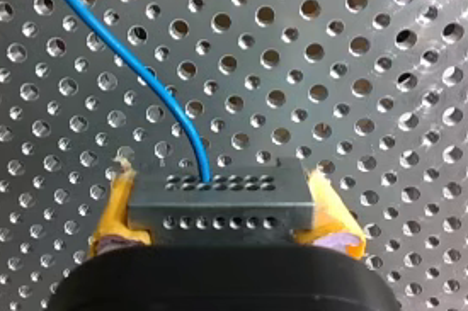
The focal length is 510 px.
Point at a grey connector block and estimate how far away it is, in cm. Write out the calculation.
Pixel: (242, 209)
Endpoints: (128, 217), (310, 198)
Span in the image = sqrt((310 - 128)**2 + (217 - 198)**2) = 183 px
Real span ~ 4.2 cm
Distance = focal length * real span / span in the image = 510 * 4.2 / 183 = 11.7 cm
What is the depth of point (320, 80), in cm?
24.1
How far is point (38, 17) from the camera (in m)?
0.241
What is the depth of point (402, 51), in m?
0.233
